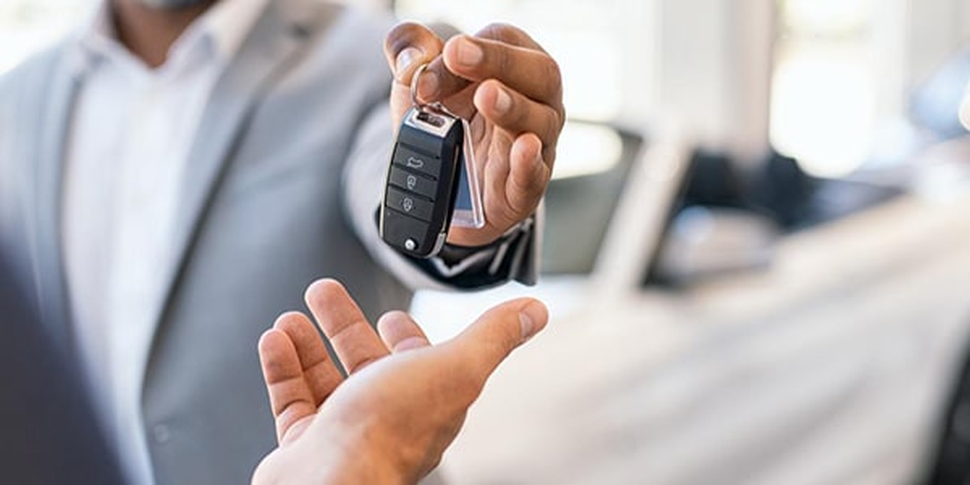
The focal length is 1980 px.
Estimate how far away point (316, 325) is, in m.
1.09
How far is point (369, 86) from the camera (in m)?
1.22
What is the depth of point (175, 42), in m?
1.21
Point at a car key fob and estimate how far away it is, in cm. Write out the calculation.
Position in the image: (422, 181)
Edge pixels: (409, 254), (435, 107)
Size in pixels = √((435 − 409)² + (254 − 107)²) = 149 px
Real size ≈ 7.4 cm
Depth = focal length × real size / size in pixels = 1980 × 7.4 / 149 = 98.3 cm
